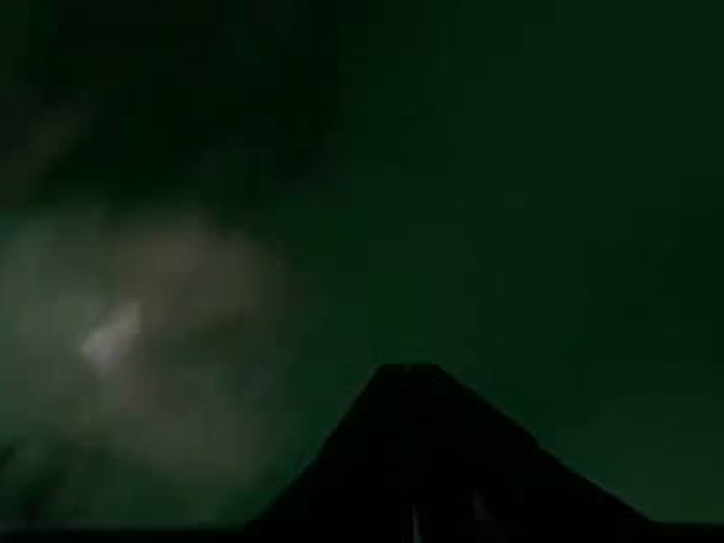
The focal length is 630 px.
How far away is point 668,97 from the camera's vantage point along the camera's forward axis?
13.8cm

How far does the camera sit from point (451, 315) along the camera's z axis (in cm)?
16.8

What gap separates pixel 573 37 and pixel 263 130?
0.091 metres

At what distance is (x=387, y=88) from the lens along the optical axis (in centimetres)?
17.0

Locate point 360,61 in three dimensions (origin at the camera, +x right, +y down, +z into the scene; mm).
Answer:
(-1, -58, 173)

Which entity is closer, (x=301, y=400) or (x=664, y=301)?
(x=664, y=301)

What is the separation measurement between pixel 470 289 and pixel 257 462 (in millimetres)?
95

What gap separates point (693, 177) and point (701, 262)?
0.018 metres

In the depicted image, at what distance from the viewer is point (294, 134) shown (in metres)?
0.186

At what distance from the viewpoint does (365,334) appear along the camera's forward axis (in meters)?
0.181

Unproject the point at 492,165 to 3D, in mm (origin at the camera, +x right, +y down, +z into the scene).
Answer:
(32, -26, 158)

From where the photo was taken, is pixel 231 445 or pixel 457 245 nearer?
pixel 457 245

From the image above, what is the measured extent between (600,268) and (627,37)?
0.169 ft

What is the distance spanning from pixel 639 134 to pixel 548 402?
0.219ft

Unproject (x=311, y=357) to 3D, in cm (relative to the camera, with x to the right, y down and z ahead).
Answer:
(-1.5, 2.6, 19.1)

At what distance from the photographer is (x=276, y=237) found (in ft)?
0.630

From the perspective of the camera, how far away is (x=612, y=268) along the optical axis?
14.7cm

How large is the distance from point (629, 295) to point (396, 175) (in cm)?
6.6

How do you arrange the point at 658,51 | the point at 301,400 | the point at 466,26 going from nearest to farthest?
the point at 658,51 < the point at 466,26 < the point at 301,400

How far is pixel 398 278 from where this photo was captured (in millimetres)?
174

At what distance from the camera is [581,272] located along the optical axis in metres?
0.150

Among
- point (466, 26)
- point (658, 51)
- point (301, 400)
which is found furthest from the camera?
point (301, 400)

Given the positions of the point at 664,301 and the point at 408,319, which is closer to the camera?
the point at 664,301
